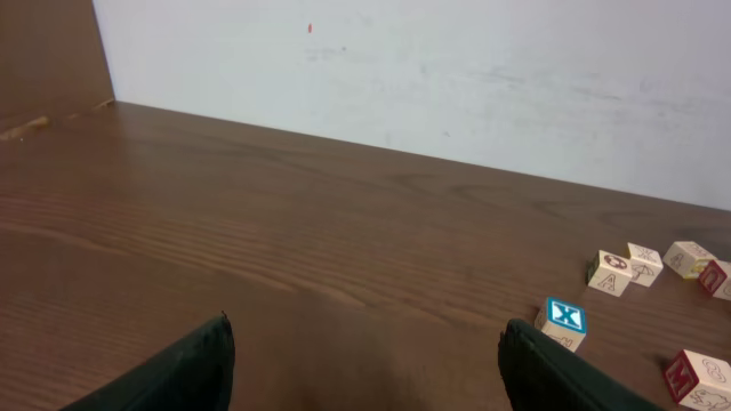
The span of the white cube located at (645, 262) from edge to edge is three centimetres.
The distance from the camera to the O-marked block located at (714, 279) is thirty-nine centimetres.
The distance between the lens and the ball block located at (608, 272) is thirty-six centimetres.
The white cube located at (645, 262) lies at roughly thirty-eight centimetres from the camera.
